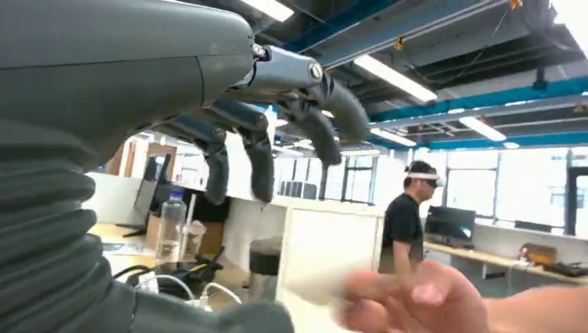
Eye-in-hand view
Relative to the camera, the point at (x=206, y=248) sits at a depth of 104.2 centimeters.
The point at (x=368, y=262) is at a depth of 50.7 centimeters.
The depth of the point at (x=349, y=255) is 48.9 centimeters.
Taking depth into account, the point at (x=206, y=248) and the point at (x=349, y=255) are 70.1 centimeters apart.
